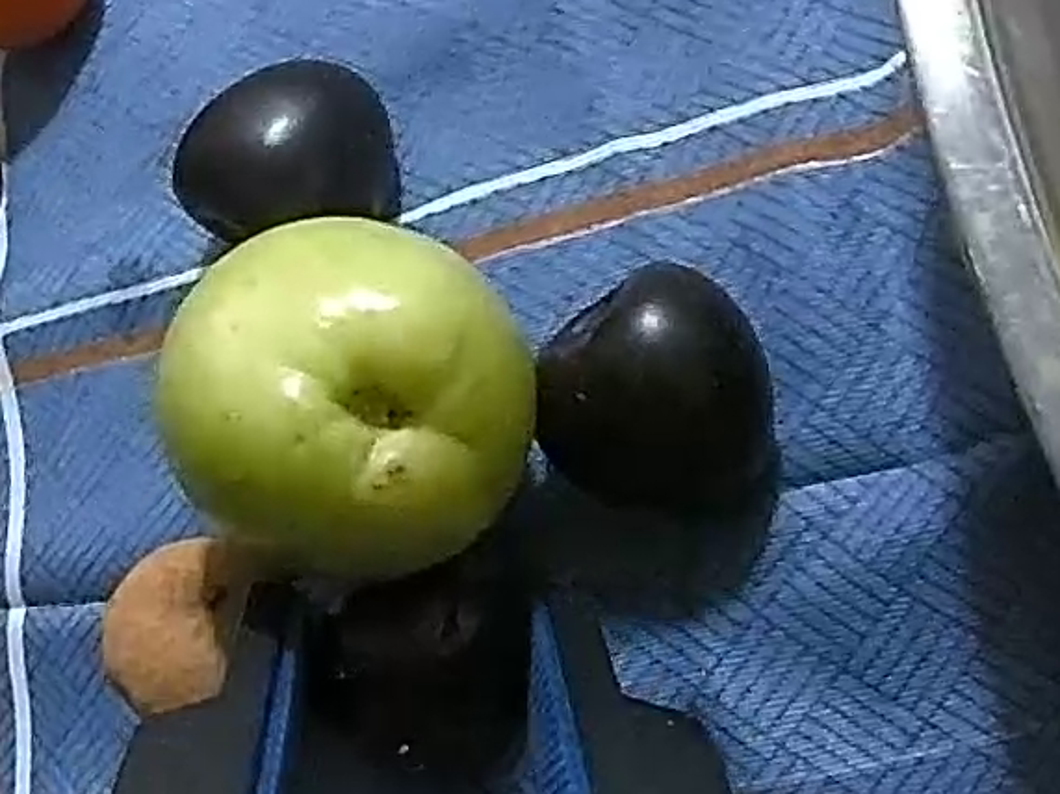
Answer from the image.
With the gripper opened to 0.023 m, will the green apple at (340, 394) fit between the fingers? (Y/N) Answer: N
how far away is the dark fruit at (650, 394) from the camera in this shot
I need it in metres. Leave out the unit. Answer: 0.109
Quick check: how far is the dark fruit at (650, 394) from the green apple at (340, 394) in metres? Leave out the unit. Answer: 0.031
